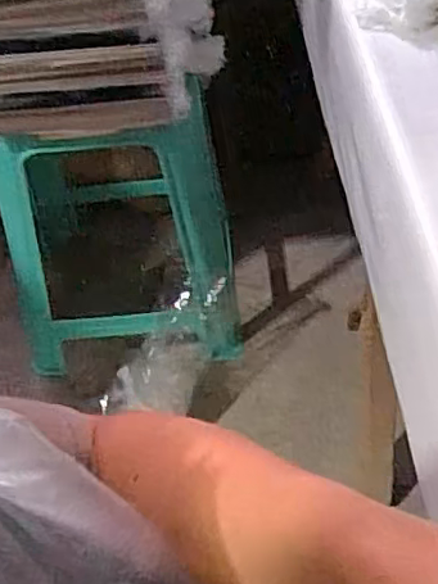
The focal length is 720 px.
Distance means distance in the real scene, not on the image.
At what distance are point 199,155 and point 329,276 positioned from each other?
1.783ft

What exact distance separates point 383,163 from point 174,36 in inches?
13.77

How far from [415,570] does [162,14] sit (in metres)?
0.77

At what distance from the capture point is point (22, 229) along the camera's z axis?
3.888 feet

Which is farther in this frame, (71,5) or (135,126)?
(135,126)

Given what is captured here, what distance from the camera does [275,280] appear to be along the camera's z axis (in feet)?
4.82

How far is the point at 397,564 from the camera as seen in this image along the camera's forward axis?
0.21 meters

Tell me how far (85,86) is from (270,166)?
48.7 cm

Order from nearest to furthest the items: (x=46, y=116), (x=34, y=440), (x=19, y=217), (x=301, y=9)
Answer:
(x=34, y=440) → (x=301, y=9) → (x=46, y=116) → (x=19, y=217)

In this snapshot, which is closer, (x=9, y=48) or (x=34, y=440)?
(x=34, y=440)

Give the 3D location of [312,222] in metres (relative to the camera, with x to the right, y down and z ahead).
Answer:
(0.186, -0.139, 1.424)

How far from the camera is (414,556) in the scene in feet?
0.69

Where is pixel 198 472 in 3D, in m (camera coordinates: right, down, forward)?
(-0.009, 0.073, 0.298)

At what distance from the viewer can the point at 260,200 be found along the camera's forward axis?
4.572 feet

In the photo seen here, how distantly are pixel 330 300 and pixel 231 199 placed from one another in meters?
0.30

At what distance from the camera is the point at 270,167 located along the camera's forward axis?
1.31 m

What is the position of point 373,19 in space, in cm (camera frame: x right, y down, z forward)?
(15.1, -26.6, 68.7)

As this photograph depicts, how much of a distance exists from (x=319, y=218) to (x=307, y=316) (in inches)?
7.67

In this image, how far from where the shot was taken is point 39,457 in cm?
25.4

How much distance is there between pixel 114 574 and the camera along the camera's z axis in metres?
0.27

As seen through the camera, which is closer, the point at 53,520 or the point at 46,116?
the point at 53,520

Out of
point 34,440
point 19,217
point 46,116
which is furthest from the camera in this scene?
point 19,217

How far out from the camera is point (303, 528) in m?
0.25
